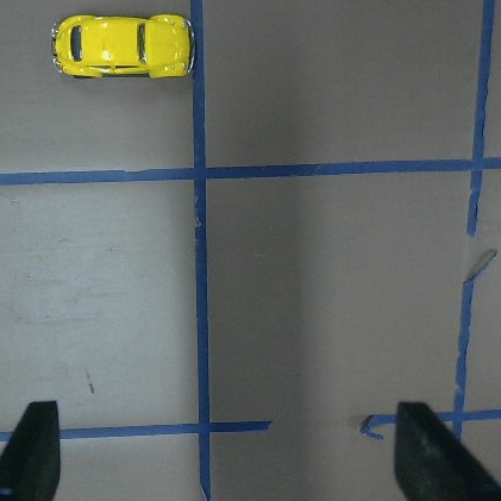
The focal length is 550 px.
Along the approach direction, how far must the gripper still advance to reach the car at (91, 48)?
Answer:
11.3 in
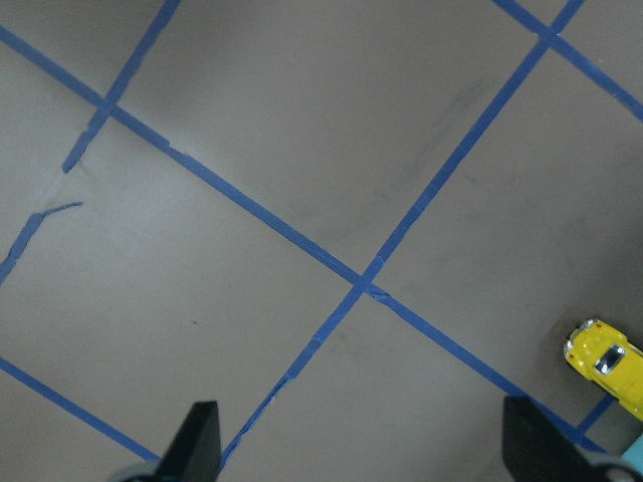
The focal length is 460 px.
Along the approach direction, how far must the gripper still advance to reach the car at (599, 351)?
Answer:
8.3 in
